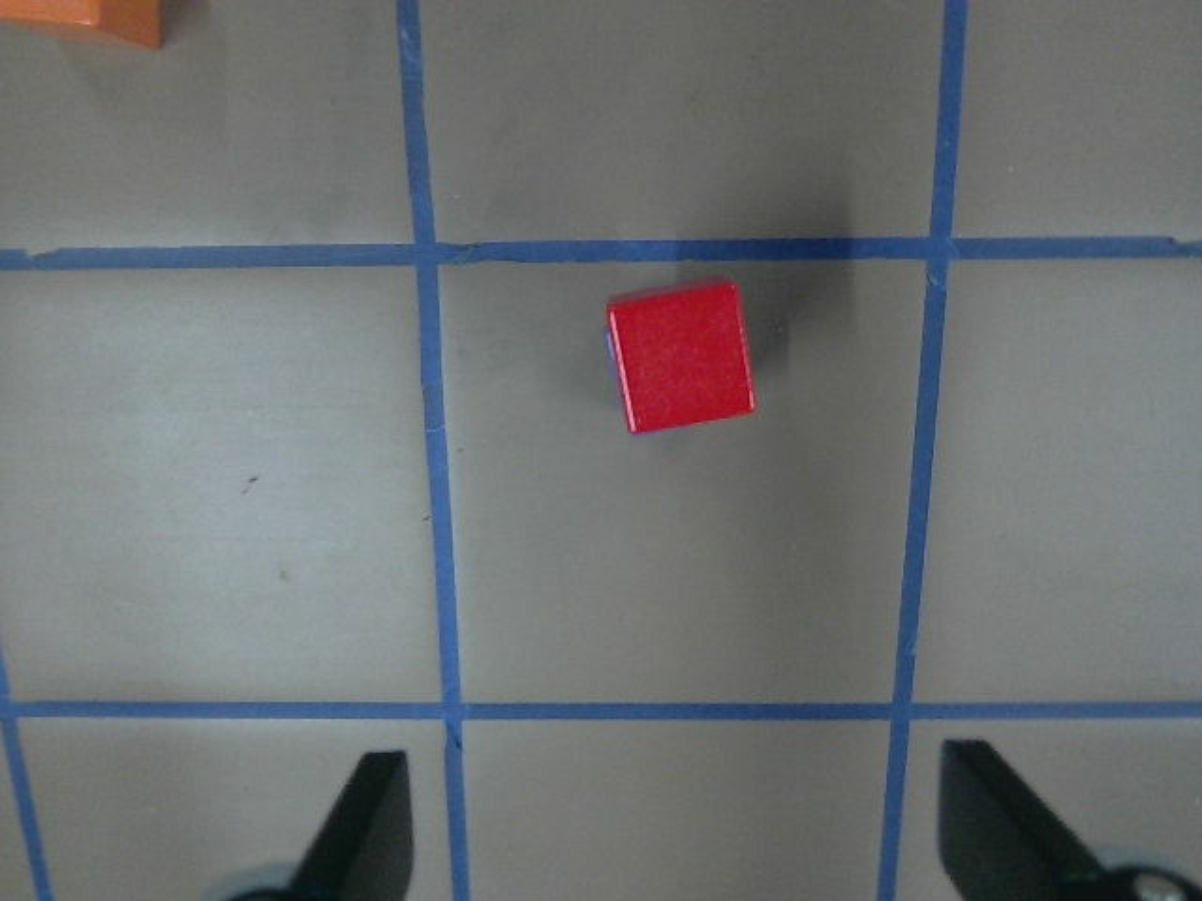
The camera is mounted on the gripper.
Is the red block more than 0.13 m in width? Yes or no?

no

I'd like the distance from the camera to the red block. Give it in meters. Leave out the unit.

0.365

